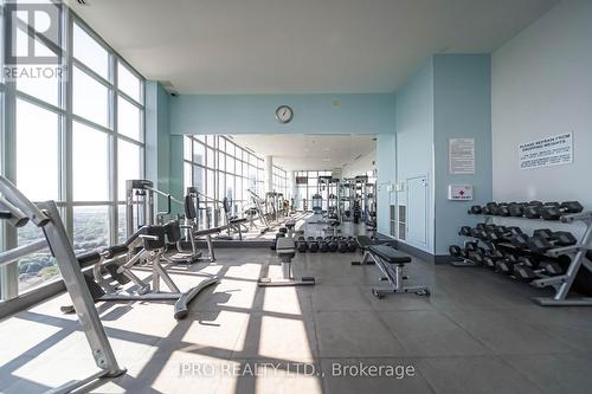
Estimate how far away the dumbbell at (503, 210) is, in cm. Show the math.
Edges: (495, 209), (512, 210)
Actual size: about 20.8 cm
Apparent size = sqrt((512 - 495)^2 + (210 - 209)^2) = 17 px
Focal length: about 290 px
Distance from the camera = focal length * actual size / apparent size = 290 * 20.8 / 17 = 354.8 cm
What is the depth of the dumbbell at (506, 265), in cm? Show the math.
Edges: (506, 253), (506, 275)
Actual size: about 22.7 cm
Apparent size = 275 - 253 = 22 px
Distance from the camera = focal length * actual size / apparent size = 290 * 22.7 / 22 = 299.2 cm
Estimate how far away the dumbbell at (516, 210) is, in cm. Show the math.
Edges: (508, 208), (524, 208)
Actual size: about 17.9 cm
Apparent size = 524 - 508 = 16 px
Distance from the camera = focal length * actual size / apparent size = 290 * 17.9 / 16 = 324.4 cm
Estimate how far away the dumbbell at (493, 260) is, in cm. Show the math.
Edges: (492, 249), (493, 269)
Actual size: about 22.4 cm
Apparent size = sqrt((493 - 492)^2 + (269 - 249)^2) = 20 px
Distance from the camera = focal length * actual size / apparent size = 290 * 22.4 / 20 = 324.8 cm
